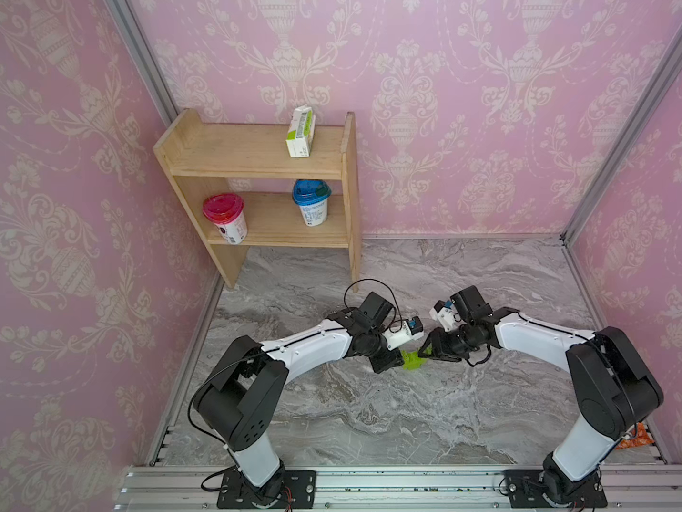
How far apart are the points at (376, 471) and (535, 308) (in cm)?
63.1
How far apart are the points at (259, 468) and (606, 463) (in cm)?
73.9
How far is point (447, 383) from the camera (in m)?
0.90
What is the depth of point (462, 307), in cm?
78.4
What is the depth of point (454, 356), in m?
0.83
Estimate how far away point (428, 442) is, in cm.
81.5
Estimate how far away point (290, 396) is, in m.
0.89
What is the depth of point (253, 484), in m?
0.63
